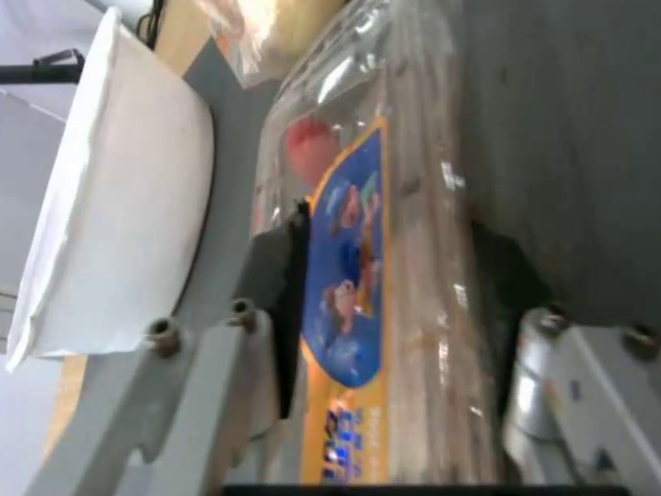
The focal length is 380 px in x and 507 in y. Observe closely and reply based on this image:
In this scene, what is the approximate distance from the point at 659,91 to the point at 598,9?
30mm

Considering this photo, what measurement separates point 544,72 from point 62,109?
1.252 meters

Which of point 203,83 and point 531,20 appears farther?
point 203,83

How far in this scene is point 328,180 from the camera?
0.151 metres

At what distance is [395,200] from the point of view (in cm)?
12.8

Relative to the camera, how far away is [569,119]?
117 mm

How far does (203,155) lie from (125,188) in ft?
0.227

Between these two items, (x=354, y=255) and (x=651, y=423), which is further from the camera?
(x=354, y=255)

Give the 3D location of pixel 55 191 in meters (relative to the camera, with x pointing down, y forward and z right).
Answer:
(-0.045, 0.406, -0.287)

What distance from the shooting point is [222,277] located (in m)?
0.268

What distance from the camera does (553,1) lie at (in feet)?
0.420

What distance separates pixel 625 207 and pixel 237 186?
232 millimetres

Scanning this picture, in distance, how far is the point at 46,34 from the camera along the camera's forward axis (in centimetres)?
82.1

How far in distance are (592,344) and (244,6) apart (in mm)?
207

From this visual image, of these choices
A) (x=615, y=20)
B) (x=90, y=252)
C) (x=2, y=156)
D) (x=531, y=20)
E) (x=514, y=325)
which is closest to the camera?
(x=514, y=325)

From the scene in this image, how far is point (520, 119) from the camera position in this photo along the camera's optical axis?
0.129 m

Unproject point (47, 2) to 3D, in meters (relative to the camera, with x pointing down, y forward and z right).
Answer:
(-0.368, 0.770, -0.566)

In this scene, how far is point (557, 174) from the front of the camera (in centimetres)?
11.7

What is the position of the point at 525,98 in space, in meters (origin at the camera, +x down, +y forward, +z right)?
(-0.039, 0.129, 0.068)

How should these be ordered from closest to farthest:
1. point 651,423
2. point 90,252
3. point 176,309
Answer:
point 651,423 → point 90,252 → point 176,309

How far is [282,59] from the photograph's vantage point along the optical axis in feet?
0.730

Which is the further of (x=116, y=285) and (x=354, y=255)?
(x=116, y=285)

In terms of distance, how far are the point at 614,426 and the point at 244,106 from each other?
280mm
